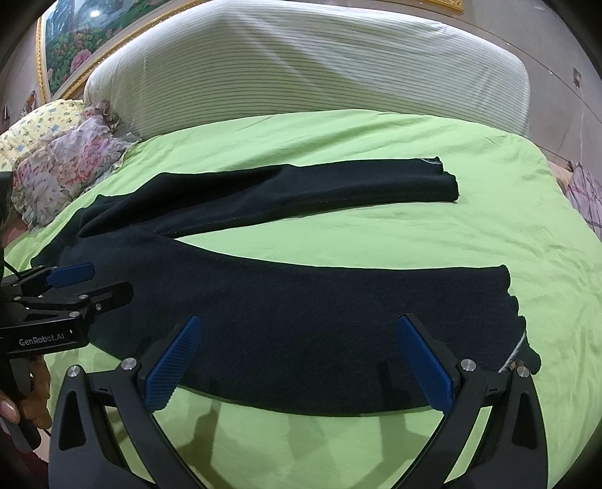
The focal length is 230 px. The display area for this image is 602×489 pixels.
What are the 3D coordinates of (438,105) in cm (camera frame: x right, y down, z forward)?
(32.8, -33.6, 39.7)

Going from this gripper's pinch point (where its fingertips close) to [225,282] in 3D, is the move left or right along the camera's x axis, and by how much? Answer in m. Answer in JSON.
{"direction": "left", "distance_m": 0.064}

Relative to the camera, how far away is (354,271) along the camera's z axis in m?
0.184

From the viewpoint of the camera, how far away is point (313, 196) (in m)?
0.254

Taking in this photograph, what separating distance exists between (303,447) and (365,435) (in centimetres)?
4.1

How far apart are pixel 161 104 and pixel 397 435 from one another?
738 mm

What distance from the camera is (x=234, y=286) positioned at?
188mm

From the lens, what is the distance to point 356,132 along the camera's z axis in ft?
1.194

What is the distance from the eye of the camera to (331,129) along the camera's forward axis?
0.366m

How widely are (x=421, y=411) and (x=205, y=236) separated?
25.8 centimetres

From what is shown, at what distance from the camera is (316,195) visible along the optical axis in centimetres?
25.4

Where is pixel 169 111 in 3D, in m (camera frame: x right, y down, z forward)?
(-0.337, -0.358, 0.459)

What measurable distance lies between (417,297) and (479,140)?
0.426 meters

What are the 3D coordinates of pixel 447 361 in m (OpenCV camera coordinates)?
(0.055, 0.042, 0.066)

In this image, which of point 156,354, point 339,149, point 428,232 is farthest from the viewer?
point 339,149

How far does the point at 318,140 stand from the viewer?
0.345 m

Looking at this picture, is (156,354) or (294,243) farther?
(294,243)

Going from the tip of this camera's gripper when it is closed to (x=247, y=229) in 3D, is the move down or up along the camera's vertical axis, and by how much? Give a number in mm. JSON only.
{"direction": "up", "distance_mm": 57}

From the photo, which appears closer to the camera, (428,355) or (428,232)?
(428,355)

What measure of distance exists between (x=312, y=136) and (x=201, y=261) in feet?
0.875

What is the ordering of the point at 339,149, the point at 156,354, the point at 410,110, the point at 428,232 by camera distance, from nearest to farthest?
the point at 156,354
the point at 428,232
the point at 339,149
the point at 410,110

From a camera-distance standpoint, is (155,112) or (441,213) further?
(155,112)

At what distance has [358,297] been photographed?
0.168 m

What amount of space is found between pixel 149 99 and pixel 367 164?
1.937 ft

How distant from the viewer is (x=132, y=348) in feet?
0.521

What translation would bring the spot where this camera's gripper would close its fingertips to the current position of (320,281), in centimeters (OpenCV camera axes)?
(1.6, -1.0, 5.1)

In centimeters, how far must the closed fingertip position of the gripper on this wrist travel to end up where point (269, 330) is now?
4.3
